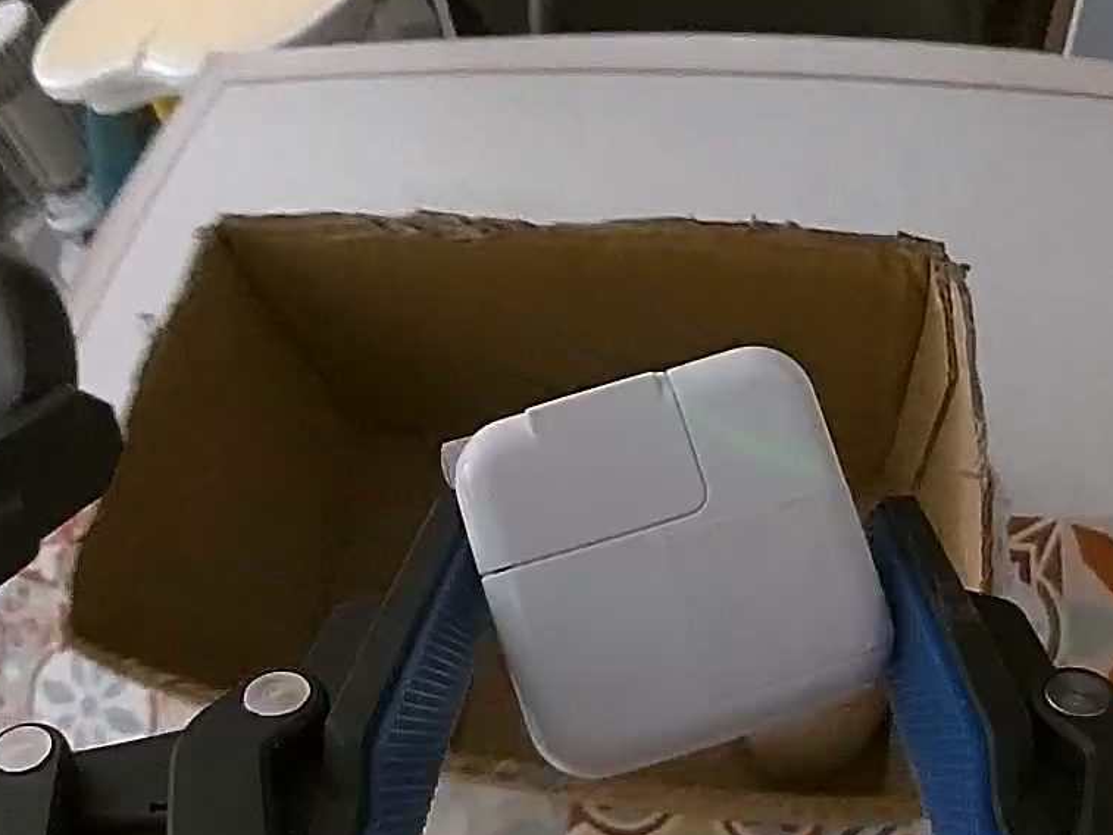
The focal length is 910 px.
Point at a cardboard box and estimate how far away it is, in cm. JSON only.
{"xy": [322, 349], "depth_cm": 31.8}
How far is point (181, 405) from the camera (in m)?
0.255
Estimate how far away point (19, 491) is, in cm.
10.0
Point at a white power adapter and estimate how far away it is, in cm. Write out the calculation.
Pixel: (674, 562)
Edges: (493, 616), (853, 505)
Apparent size = √((853 - 493)² + (616 - 505)²) = 377 px
True size ≈ 4.2 cm
Depth = focal length × true size / apparent size = 910 × 4.2 / 377 = 10.1 cm
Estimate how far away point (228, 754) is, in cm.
6.5
